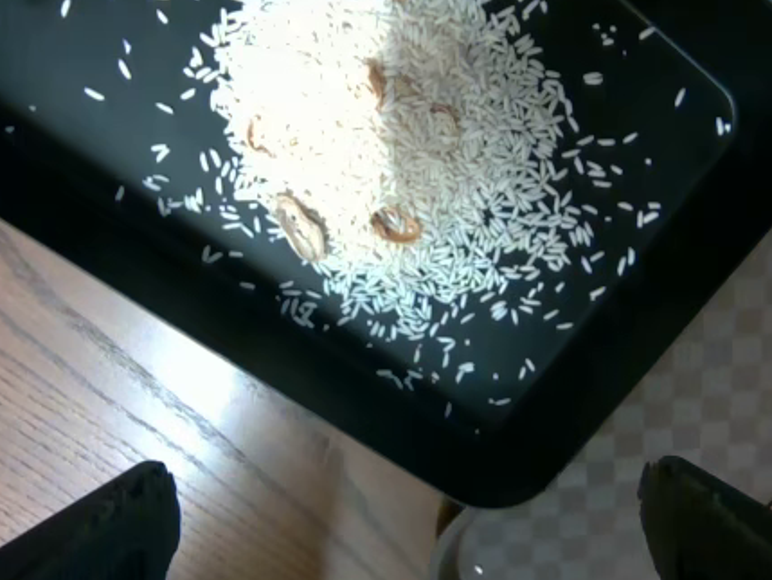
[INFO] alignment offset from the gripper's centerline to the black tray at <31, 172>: 13.3 centimetres to the left / 1.7 centimetres up
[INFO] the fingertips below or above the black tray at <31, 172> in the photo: below
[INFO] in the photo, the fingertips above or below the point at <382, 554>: above
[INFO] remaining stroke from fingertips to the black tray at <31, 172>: 13.2 centimetres
